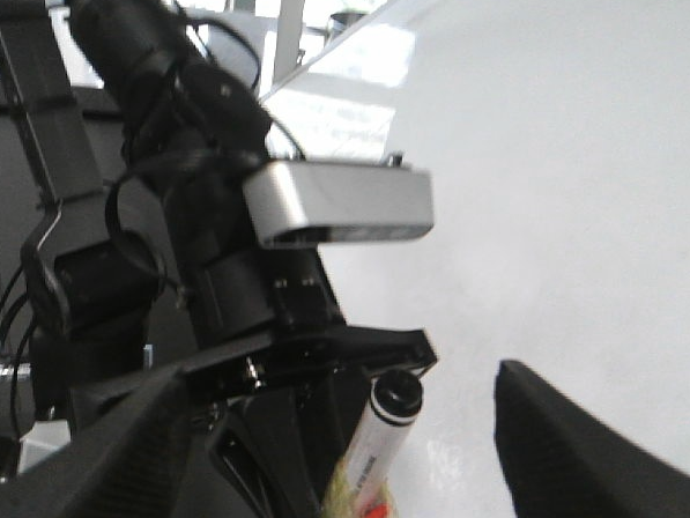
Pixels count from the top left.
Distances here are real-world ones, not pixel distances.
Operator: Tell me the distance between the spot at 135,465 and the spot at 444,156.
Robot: About 531 mm
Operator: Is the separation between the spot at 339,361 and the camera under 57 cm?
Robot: Yes
